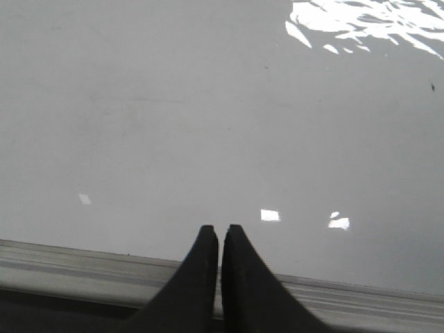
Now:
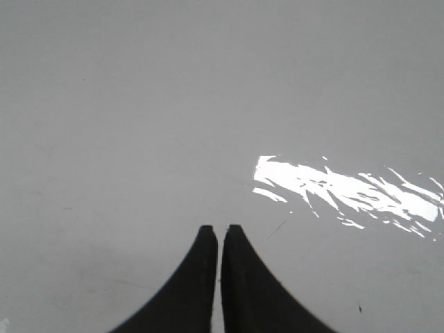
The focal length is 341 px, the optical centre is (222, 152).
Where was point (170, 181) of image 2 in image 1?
out of view
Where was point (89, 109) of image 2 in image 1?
out of view
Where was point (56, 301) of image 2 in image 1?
[81, 125]
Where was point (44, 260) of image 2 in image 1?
[55, 85]
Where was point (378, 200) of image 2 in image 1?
out of view
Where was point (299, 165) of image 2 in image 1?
out of view
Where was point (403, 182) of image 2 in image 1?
out of view
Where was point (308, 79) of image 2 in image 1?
out of view
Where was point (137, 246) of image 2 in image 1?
[155, 55]
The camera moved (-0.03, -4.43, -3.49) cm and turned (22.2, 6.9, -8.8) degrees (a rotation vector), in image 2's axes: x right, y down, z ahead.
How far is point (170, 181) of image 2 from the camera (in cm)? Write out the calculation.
In image 1: out of view, so can't triangulate
Depth by eye: about 22.7 cm
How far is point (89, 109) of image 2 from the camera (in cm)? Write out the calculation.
In image 1: out of view, so can't triangulate
Depth by eye: about 24.5 cm
